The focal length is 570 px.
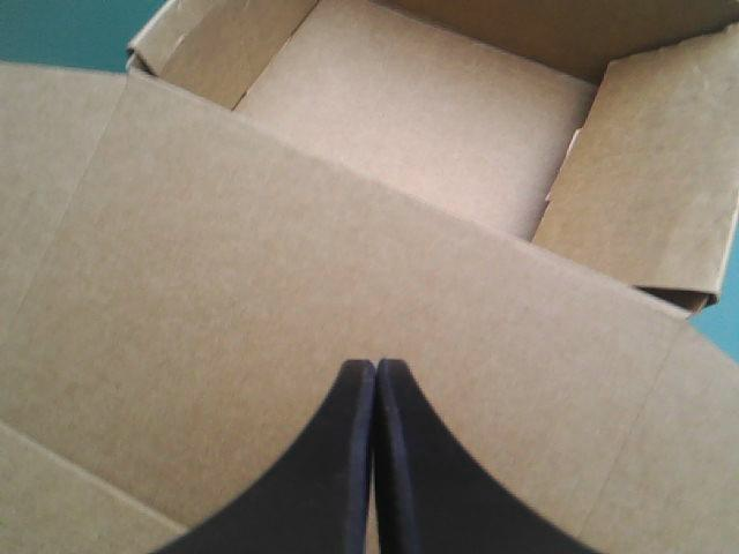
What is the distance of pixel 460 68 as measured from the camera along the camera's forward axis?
407 mm

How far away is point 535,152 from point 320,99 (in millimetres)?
150

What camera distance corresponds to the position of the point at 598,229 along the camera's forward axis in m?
0.297

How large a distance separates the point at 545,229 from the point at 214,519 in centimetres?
30.5

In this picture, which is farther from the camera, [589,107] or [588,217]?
[589,107]

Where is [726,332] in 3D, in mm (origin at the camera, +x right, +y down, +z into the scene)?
(210, 49, 338)

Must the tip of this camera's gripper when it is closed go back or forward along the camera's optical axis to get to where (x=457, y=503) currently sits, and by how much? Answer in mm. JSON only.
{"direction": "back", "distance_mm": 52}

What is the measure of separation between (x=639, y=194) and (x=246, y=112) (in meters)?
0.249

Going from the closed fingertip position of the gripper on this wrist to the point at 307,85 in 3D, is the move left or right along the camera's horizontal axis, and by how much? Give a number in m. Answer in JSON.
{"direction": "left", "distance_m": 0.044}

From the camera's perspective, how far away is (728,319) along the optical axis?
0.341 m

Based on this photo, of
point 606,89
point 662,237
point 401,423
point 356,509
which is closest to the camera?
point 356,509

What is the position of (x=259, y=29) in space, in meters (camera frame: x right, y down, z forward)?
(-0.068, -0.137, 0.356)

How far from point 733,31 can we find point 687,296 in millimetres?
169

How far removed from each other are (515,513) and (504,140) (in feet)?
1.122

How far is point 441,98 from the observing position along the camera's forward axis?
1.302 ft

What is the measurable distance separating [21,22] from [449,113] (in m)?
0.309

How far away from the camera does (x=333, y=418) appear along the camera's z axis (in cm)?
9.2

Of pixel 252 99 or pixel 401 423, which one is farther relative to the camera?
pixel 252 99

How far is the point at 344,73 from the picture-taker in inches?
15.86

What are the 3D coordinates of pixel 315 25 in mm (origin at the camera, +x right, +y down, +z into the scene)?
(-38, -164, 418)

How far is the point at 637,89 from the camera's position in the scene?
1.125 ft

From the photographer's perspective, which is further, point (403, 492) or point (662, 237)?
point (662, 237)

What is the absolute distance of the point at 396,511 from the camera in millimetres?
71

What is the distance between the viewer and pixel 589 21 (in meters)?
0.358

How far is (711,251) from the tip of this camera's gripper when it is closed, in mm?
187

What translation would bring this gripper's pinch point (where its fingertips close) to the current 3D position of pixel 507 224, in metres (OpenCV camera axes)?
(0.087, -0.048, 0.238)

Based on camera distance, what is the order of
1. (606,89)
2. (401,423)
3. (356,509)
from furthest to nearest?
(606,89)
(401,423)
(356,509)
